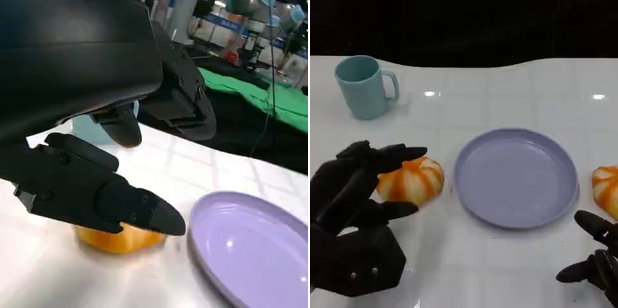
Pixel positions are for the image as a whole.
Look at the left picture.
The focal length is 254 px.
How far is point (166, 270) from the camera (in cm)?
24.8
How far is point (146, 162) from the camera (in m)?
0.420
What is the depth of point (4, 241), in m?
0.219
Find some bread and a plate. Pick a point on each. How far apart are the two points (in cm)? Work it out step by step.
Bread: at (119, 239), depth ~ 23.7 cm
Plate: at (266, 256), depth ~ 30.8 cm
Gap in the image plane ~ 17.3 cm
Depth gap = 30.8 - 23.7 = 7.1 cm
Straight-line distance = sqrt(gap in the image plane**2 + depth gap**2) = sqrt(17.3**2 + 7.1**2) = 18.7 cm
